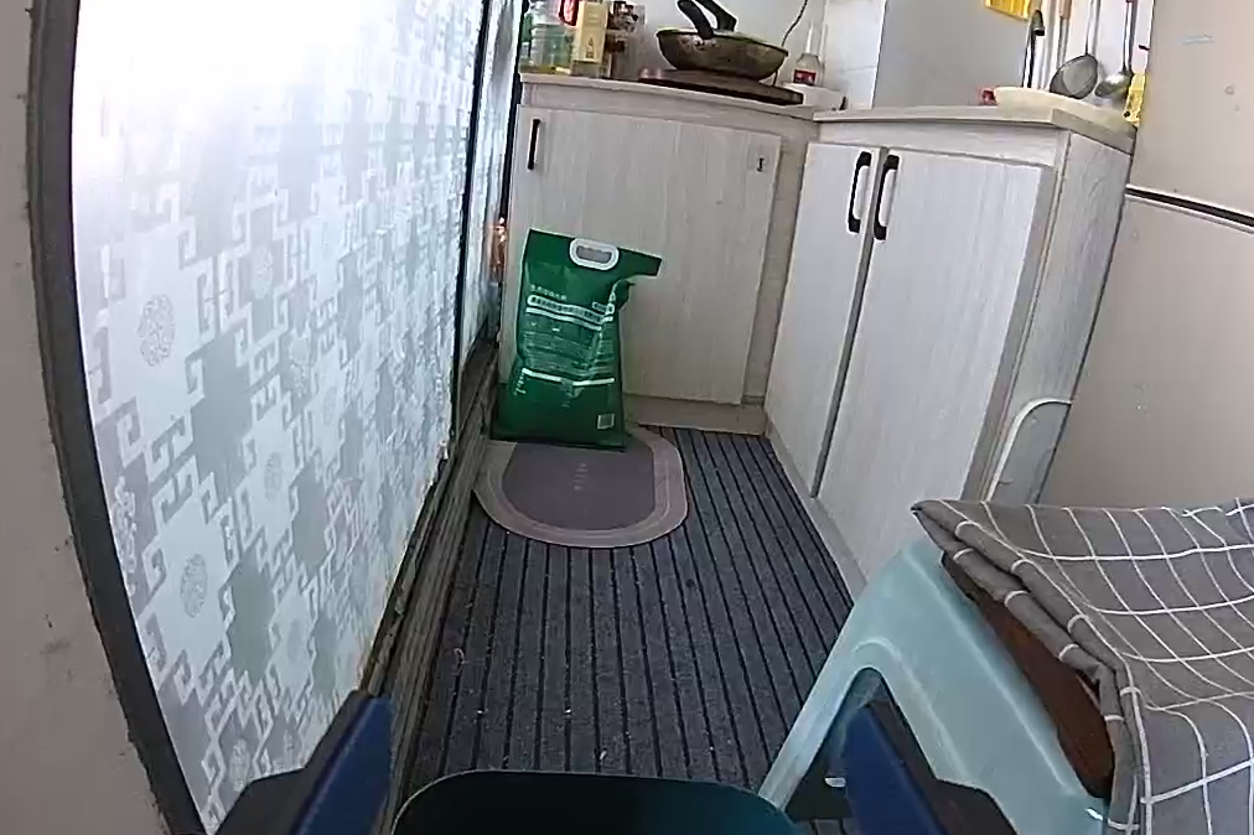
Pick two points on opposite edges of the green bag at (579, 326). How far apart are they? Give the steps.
Actual size: about 41.2 cm
Edges: (560, 443), (594, 241)
Apparent size = sqrt((594 - 560)^2 + (443 - 241)^2) = 205 px
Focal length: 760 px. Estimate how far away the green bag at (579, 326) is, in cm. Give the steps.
Depth = focal length * actual size / apparent size = 760 * 41.2 / 205 = 152.7 cm
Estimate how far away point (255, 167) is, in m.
0.311
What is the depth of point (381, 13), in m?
0.445
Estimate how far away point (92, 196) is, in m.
0.186
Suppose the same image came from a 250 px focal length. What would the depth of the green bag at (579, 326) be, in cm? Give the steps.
Depth = focal length * actual size / apparent size = 250 * 41.2 / 205 = 50.2 cm
